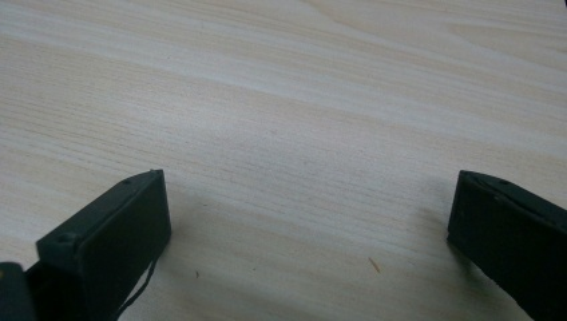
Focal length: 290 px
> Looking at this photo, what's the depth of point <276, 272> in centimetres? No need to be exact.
9
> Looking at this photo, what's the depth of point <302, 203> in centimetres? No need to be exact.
10
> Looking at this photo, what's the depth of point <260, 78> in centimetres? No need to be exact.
13
